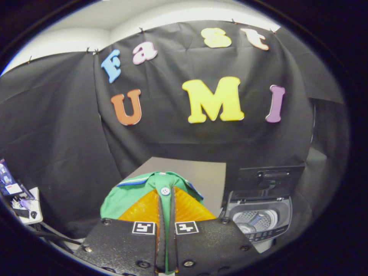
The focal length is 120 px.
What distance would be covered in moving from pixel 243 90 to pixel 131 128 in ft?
3.00

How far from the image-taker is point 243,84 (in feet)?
2.10

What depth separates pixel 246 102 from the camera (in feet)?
2.27

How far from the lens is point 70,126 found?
65.2cm

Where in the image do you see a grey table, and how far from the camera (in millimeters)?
(202, 174), 472 millimeters

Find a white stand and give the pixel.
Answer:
[33, 207]

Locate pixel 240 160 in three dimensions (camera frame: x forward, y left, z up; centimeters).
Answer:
(86.6, -43.6, -19.3)

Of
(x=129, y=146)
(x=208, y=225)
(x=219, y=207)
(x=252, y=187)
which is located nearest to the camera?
(x=208, y=225)

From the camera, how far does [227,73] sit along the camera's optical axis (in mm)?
640

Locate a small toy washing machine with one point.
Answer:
(259, 216)

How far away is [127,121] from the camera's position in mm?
941

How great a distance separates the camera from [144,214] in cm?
7.8

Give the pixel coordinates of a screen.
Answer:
[4,177]

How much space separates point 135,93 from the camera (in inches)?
32.58

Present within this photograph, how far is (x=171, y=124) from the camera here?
855mm

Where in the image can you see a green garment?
(134,193)

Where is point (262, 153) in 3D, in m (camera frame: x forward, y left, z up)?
(0.807, -0.614, -0.132)

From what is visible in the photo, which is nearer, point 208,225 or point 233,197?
point 208,225

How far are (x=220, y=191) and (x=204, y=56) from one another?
0.85 m

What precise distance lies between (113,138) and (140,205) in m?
1.15

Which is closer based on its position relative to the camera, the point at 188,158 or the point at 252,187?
the point at 252,187

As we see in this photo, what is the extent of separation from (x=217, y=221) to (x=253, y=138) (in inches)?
33.88
